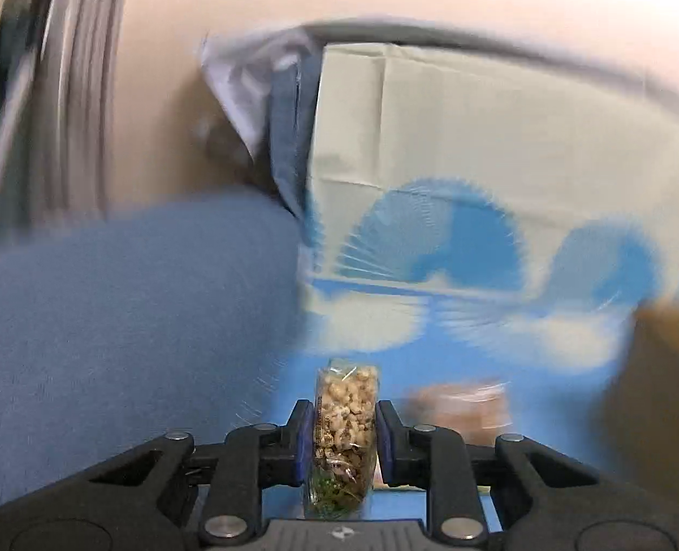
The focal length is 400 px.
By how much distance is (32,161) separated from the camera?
489mm

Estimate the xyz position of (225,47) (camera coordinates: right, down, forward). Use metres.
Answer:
(-0.197, -0.402, 0.603)

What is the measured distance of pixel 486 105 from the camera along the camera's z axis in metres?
0.541

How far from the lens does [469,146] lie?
21.38 inches

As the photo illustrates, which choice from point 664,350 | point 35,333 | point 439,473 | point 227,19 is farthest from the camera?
point 227,19

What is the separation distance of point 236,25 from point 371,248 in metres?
0.553

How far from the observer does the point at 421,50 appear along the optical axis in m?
0.549

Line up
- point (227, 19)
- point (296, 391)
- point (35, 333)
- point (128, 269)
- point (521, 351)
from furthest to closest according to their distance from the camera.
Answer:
1. point (227, 19)
2. point (521, 351)
3. point (296, 391)
4. point (128, 269)
5. point (35, 333)

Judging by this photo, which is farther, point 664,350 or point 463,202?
point 463,202

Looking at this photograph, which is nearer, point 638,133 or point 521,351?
point 521,351

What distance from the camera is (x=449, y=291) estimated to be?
555mm

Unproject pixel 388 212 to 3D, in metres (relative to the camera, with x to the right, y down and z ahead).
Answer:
(0.067, -0.088, 0.548)

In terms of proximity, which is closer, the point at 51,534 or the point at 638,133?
the point at 51,534

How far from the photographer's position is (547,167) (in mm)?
539

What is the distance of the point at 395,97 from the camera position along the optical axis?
54.5cm

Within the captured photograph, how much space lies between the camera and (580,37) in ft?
2.027

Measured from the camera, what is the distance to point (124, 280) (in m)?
0.166

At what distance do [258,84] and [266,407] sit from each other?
0.497 meters

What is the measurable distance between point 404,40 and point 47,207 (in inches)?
24.73

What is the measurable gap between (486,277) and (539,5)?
607 mm

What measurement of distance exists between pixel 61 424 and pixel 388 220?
497 millimetres

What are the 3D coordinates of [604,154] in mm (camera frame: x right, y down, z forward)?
(429, -208, 533)

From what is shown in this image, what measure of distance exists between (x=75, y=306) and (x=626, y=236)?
70.7 cm
